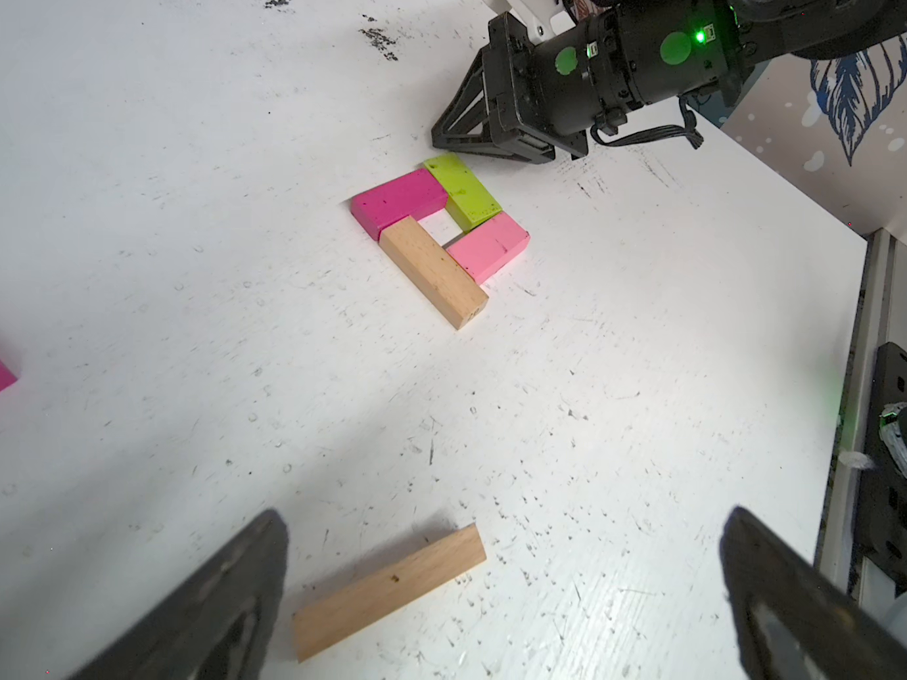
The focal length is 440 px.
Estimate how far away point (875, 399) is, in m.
0.35
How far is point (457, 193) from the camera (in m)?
0.32
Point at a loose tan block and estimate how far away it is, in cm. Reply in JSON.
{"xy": [388, 589], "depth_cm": 17.3}
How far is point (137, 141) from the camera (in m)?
0.28
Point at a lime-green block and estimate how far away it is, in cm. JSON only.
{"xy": [463, 192], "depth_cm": 32.0}
